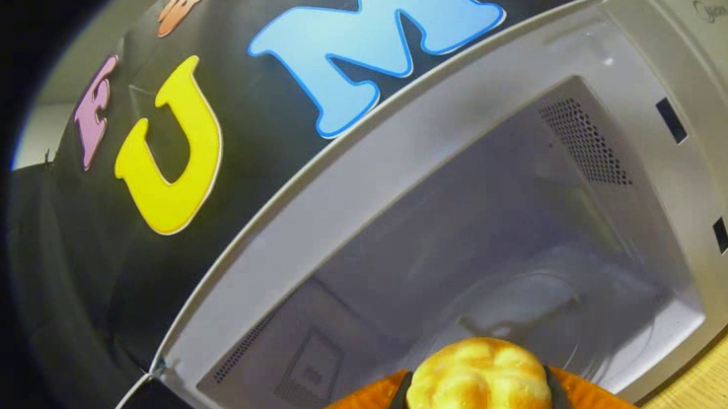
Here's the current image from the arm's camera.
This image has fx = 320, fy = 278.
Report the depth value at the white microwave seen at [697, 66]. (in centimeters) around 6.0 cm
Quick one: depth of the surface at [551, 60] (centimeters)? around 9.6 cm
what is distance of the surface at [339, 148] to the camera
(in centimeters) around 12.1 cm
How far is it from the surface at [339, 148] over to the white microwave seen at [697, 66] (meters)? around 0.144 m
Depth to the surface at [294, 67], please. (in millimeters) around 480 mm
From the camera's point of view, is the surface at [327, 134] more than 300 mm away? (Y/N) Y
